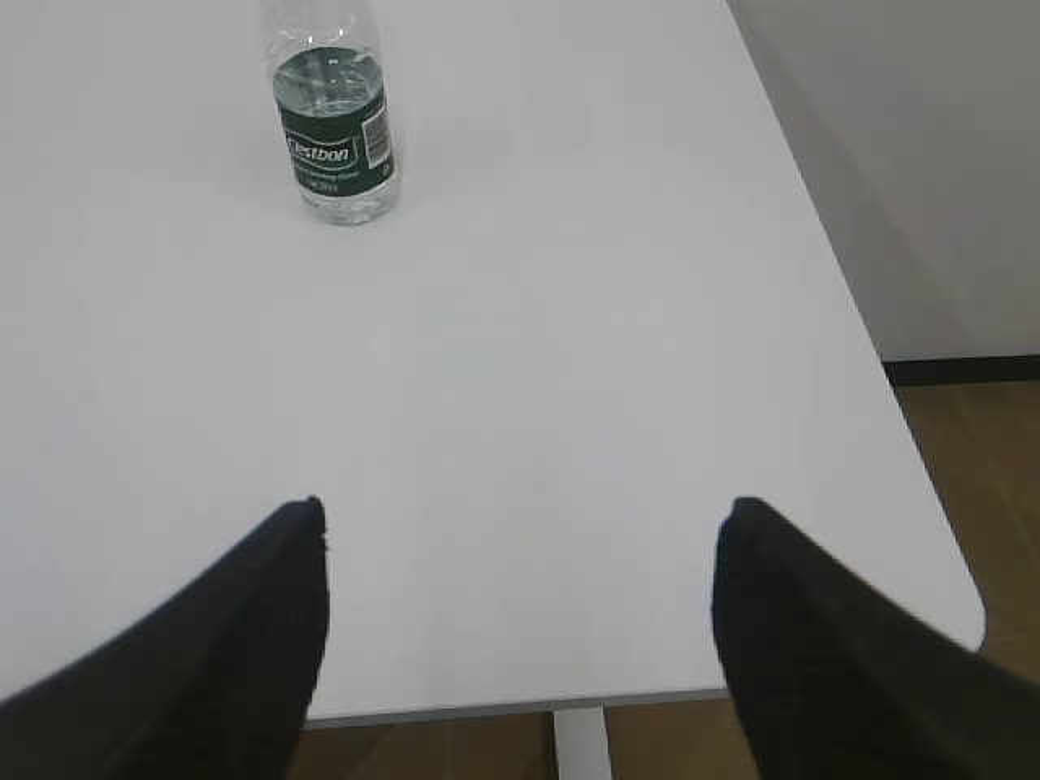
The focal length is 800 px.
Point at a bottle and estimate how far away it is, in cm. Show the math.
Position in the image: (332, 122)
Opposite edges: (280, 117), (386, 100)
Apparent size = sqrt((386 - 280)**2 + (117 - 100)**2) = 107 px
True size ~ 5.4 cm
Distance = focal length * true size / apparent size = 800 * 5.4 / 107 = 40.4 cm
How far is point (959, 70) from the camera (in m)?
0.787
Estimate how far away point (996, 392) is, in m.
1.253
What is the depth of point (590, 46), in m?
0.567
